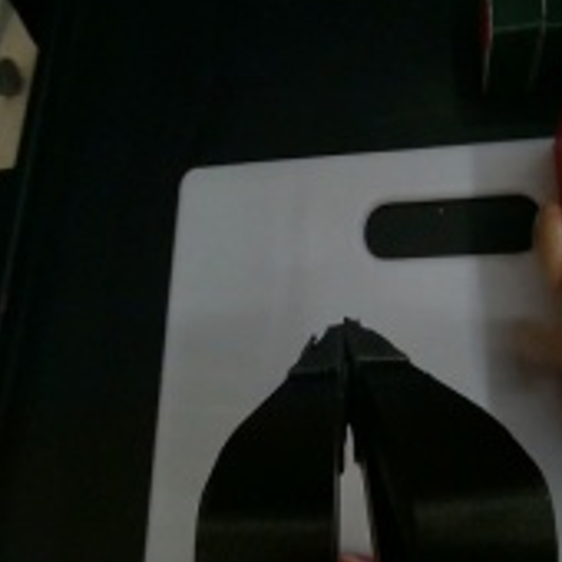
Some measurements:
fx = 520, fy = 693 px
Of the white sheet located at (259, 361) and pixel (510, 404), nearest the camera position is pixel (510, 404).
Taking depth into account, the white sheet located at (259, 361) and pixel (510, 404) are 11.8 cm apart.
From the lens, pixel (252, 163) is about 29.4 cm away.
The camera sees pixel (71, 355) at a depth of 29.0 cm.
Depth-wise, of pixel (497, 120) and pixel (319, 18), the nearer is pixel (497, 120).
Going straight from pixel (77, 391) to pixel (252, 163) covers 13.1 cm.
